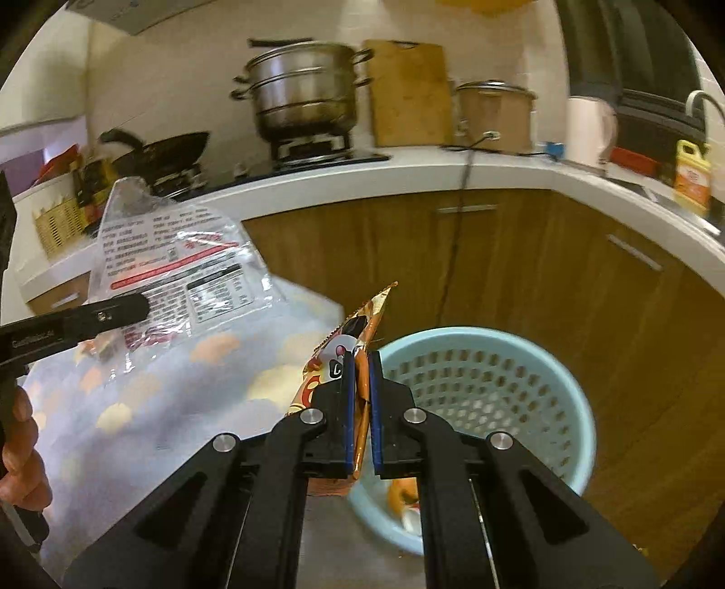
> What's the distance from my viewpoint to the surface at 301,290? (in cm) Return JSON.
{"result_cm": 36.0}
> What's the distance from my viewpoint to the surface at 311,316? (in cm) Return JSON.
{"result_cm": 30.3}
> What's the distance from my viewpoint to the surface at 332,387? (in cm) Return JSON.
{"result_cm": 9.7}
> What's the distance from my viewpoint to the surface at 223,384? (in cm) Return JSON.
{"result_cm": 21.9}
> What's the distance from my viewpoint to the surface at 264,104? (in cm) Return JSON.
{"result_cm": 52.3}
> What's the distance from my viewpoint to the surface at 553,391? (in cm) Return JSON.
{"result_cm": 25.5}
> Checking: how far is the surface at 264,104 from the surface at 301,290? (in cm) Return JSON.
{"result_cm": 50.2}
